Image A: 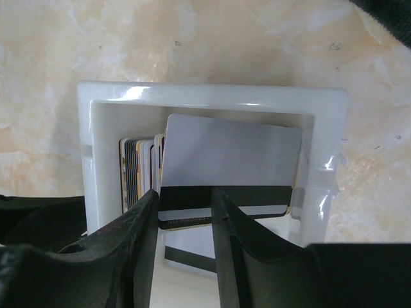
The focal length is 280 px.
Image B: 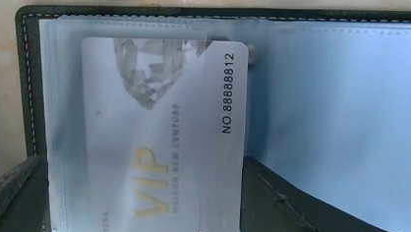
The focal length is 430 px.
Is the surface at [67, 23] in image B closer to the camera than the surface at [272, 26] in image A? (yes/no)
Yes
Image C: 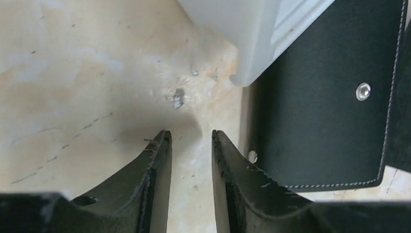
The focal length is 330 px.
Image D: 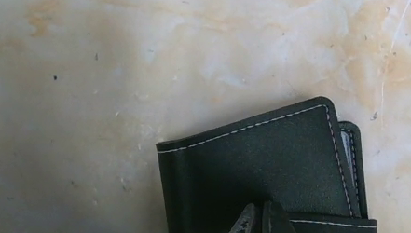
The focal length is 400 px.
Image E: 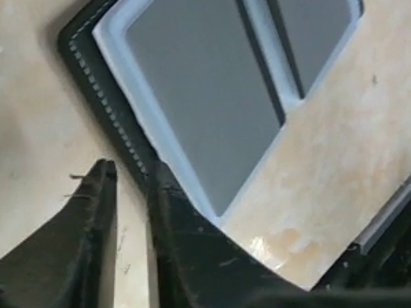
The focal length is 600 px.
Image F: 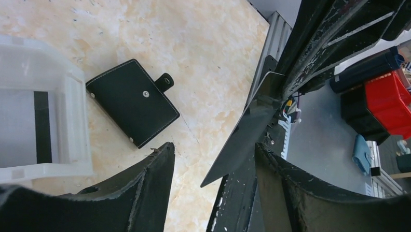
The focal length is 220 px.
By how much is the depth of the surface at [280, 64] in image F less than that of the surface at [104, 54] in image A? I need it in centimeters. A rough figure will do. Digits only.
8
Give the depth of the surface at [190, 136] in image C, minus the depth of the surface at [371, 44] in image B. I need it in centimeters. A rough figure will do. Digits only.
2
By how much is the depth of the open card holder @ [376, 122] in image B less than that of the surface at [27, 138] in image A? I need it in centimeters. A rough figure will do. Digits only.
11
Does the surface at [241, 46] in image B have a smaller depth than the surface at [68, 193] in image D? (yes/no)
Yes
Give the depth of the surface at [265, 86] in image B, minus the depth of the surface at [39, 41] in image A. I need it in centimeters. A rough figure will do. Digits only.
-8
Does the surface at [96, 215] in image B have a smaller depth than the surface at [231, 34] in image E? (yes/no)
Yes
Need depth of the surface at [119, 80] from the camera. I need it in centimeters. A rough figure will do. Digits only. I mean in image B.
14
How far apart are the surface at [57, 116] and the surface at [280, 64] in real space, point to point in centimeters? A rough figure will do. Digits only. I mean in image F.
25
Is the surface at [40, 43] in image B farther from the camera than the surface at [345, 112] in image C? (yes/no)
No
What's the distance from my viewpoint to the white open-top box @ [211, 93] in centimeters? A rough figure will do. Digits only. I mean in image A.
13
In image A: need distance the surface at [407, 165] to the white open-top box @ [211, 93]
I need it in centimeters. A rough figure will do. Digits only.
13
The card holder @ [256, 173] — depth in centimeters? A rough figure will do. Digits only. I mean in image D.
15
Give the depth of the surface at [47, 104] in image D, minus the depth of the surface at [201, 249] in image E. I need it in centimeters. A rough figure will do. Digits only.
7
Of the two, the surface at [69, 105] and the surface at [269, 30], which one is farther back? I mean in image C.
surface at [69, 105]
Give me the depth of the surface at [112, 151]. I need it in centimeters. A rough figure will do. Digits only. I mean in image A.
15
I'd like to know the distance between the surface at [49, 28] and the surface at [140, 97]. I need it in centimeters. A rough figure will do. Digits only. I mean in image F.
14
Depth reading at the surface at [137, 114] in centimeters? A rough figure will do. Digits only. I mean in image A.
15
